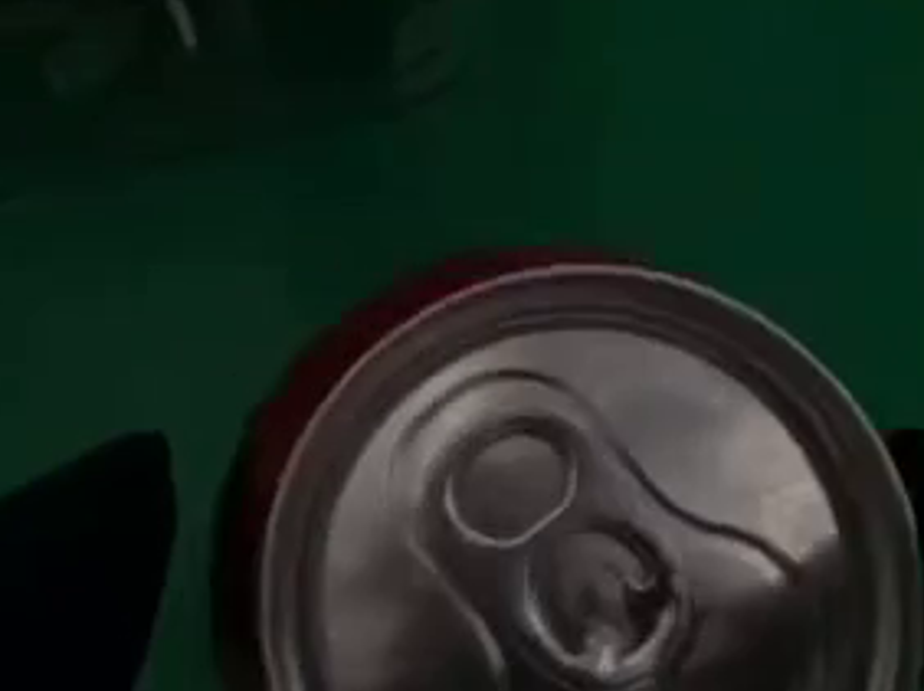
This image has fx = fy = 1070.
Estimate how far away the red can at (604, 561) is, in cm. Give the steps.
Real size ≈ 5.8 cm
Edges: (217, 561), (915, 561)
Size in pixels = 915 − 217 = 698 px
Depth = focal length × real size ÷ size in pixels = 1070 × 5.8 ÷ 698 = 8.9 cm
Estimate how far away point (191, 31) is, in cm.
18.0
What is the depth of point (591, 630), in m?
0.085
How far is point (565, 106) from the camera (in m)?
0.227
